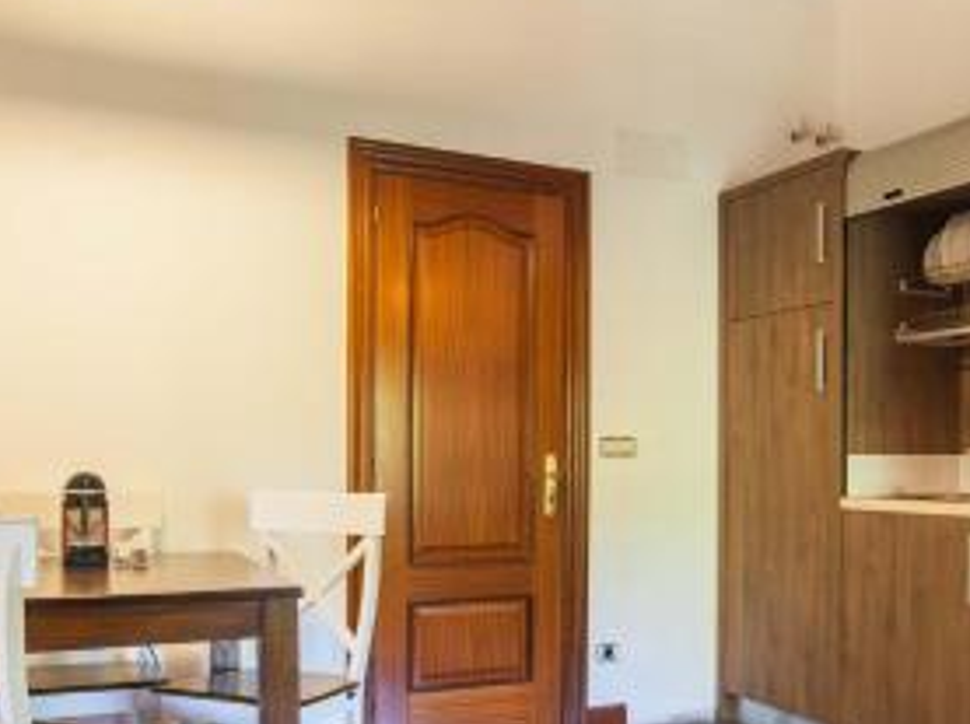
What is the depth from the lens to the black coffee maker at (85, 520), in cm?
277.3
